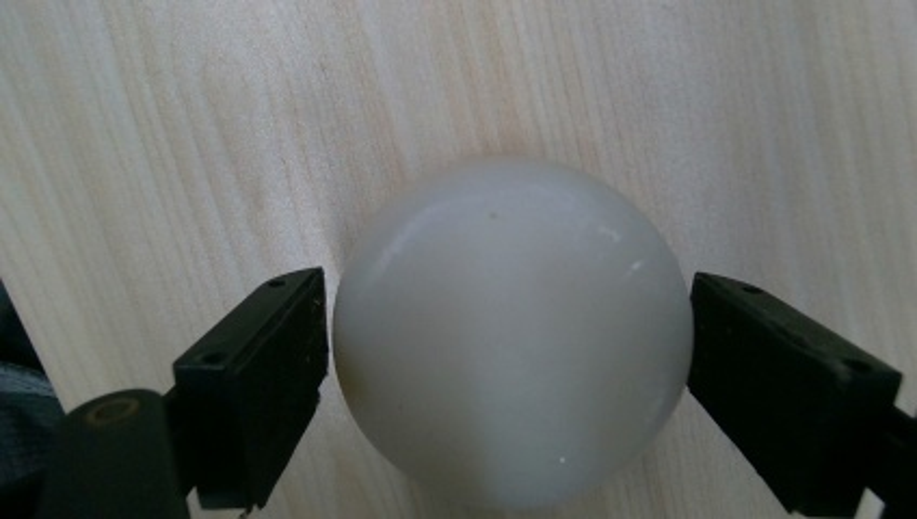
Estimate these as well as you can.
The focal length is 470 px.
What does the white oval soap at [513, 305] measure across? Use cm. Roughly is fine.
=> 6 cm.
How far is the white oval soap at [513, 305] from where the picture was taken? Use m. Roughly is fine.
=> 0.08 m.
